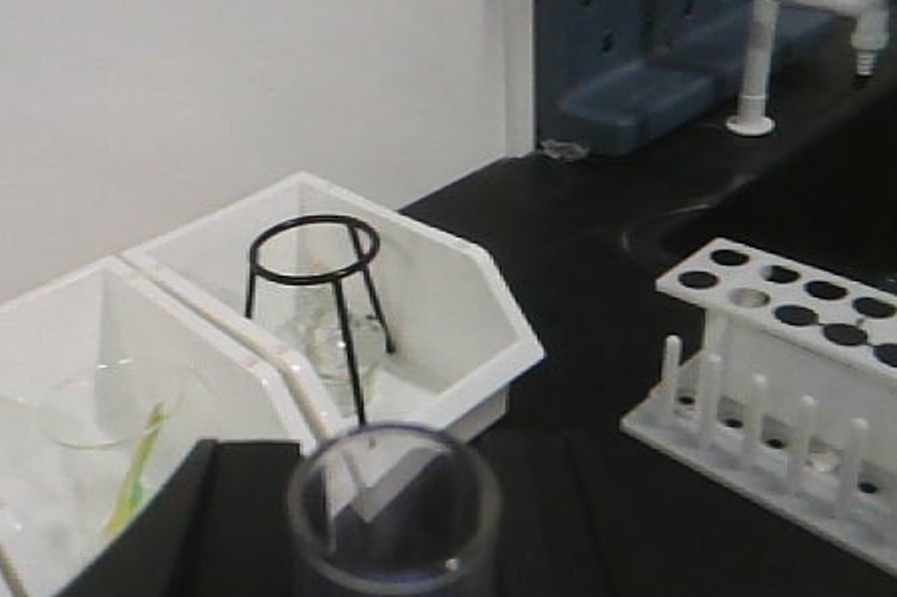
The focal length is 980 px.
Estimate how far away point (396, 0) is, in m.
0.82
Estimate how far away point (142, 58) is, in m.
0.68
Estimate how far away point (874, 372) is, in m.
0.51
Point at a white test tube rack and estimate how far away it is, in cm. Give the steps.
Pixel: (856, 406)
Edge pixels: (801, 524), (881, 291)
Size in pixels = √((881 − 801)² + (524 − 291)²) = 246 px
Actual size ≈ 13.8 cm
Depth = focal length × actual size / size in pixels = 980 × 13.8 / 246 = 55.0 cm
